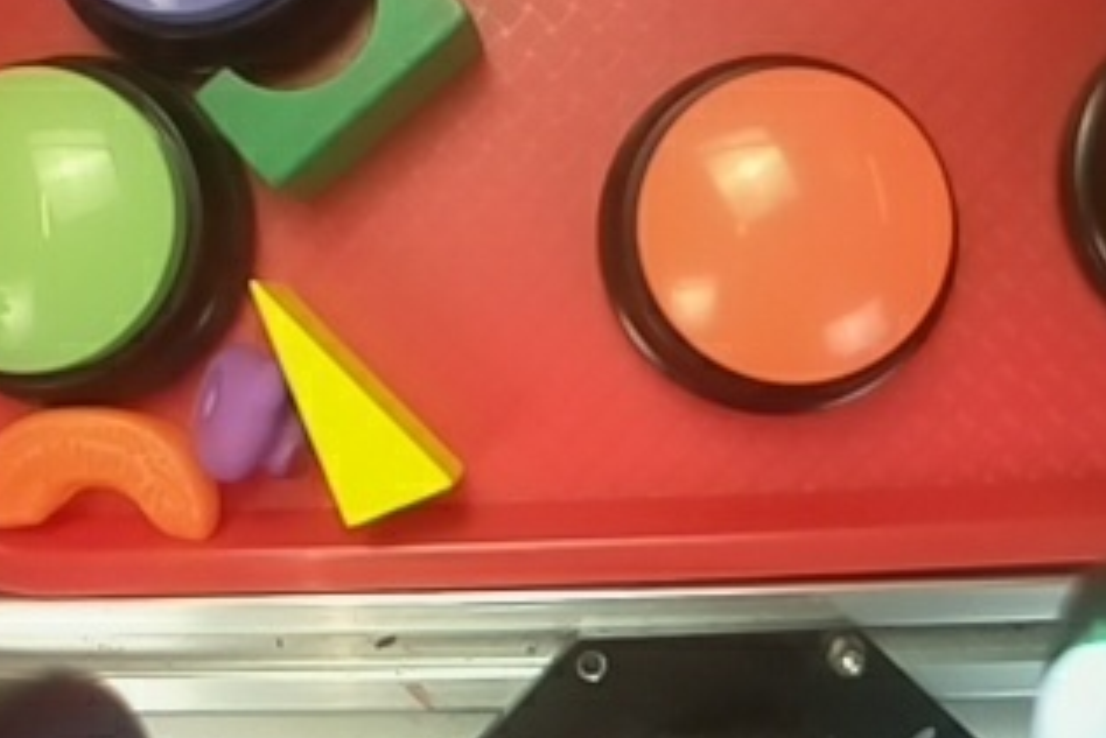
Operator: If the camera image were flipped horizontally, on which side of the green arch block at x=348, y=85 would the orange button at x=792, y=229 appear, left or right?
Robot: Left.
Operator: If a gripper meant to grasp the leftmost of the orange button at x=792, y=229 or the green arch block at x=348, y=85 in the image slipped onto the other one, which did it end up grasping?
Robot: The orange button.
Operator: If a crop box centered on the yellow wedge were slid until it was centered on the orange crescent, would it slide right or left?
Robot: Left.
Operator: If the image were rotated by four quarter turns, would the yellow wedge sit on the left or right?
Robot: Left.
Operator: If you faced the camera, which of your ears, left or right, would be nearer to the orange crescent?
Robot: Right.
